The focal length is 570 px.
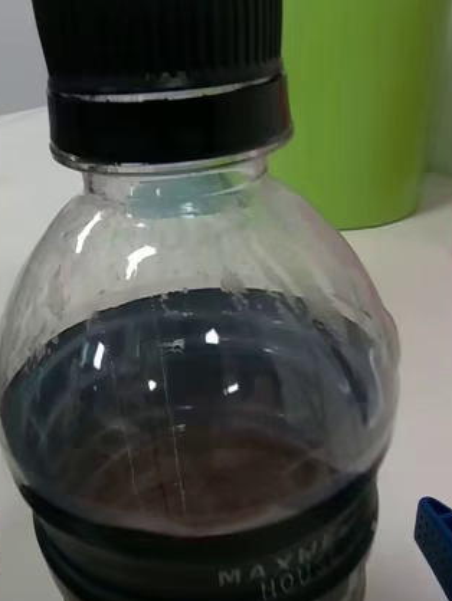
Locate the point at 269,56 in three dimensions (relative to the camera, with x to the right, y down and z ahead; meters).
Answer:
(0.005, -0.029, 0.071)

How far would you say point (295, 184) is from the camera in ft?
1.517

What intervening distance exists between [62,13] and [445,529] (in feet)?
0.392

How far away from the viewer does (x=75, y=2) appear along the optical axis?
6.3 centimetres

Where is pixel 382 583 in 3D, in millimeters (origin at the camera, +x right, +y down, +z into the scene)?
(54, 98, 189)

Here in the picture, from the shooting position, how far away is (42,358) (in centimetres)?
7.7

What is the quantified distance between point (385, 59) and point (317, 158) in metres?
0.079

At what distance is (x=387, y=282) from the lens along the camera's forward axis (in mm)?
385

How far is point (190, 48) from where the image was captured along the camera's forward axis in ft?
0.211

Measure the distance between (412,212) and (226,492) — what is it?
1.507ft

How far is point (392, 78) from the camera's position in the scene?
418mm

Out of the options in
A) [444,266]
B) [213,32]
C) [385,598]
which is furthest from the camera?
[444,266]

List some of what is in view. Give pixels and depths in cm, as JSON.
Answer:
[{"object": "bottle", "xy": [203, 473], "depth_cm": 7.2}]

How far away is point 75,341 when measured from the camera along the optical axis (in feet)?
0.247

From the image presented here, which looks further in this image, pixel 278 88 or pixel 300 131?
pixel 300 131

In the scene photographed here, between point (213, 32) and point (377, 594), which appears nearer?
point (213, 32)

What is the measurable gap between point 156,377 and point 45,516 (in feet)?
0.101

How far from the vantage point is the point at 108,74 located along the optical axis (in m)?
0.066
